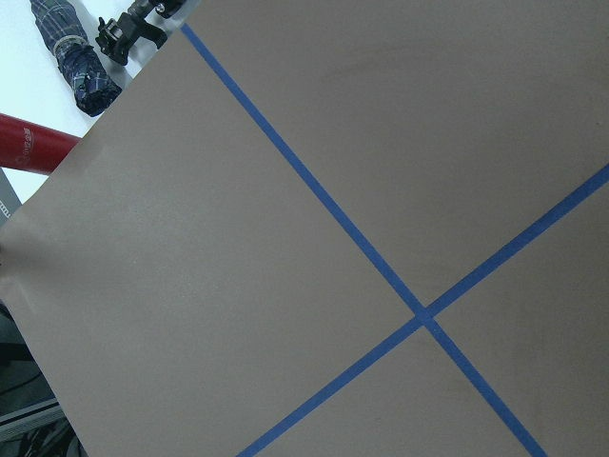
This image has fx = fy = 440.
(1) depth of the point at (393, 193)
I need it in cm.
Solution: It's 40.2 cm away.
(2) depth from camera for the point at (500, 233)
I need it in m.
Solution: Approximately 0.370 m.
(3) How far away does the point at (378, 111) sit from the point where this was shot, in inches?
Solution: Roughly 16.2 in from the viewpoint.
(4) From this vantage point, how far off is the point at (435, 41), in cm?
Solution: I'd estimate 39.7 cm.
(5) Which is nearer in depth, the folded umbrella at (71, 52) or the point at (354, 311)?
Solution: The nearer one is the point at (354, 311).
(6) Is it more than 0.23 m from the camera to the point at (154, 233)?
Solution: Yes.
